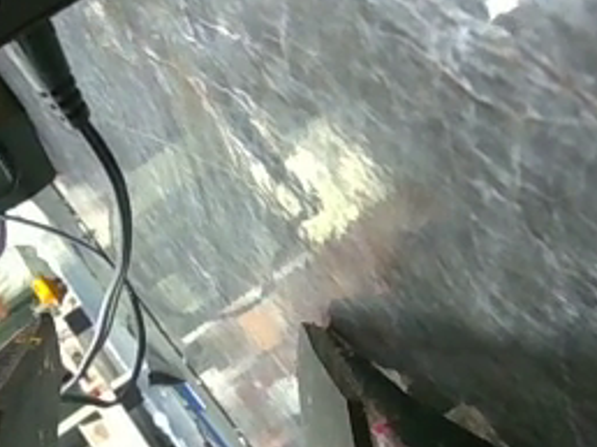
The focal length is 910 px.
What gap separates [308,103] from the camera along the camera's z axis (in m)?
0.098

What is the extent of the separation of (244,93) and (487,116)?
4.9 cm

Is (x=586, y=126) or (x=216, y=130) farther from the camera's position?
(x=216, y=130)

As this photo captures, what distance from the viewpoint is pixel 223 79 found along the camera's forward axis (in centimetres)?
11.8

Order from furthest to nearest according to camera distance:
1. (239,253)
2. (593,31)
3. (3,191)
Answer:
1. (3,191)
2. (239,253)
3. (593,31)

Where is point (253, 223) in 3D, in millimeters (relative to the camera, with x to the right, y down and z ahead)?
(-8, 0, 149)

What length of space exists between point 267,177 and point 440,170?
49mm

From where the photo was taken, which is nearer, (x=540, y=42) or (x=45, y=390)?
(x=540, y=42)

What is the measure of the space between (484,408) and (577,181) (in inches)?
1.95

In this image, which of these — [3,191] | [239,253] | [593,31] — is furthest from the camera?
[3,191]

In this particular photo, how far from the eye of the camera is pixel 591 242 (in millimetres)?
69

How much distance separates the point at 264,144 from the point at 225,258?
0.222ft

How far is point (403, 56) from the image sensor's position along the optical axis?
75 mm

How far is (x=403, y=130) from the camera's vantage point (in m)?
0.083

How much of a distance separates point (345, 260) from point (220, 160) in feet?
0.109

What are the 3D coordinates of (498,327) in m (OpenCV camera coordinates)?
(0.019, 0.010, 0.092)

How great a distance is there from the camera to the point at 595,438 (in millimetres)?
88

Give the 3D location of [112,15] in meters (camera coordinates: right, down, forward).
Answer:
(-0.030, -0.034, 0.144)

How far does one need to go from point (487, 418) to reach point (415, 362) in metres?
0.013

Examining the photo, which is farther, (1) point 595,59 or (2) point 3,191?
(2) point 3,191

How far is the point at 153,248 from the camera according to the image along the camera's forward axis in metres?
0.266

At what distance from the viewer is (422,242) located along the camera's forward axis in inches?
3.75

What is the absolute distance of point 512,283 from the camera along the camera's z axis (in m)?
0.083
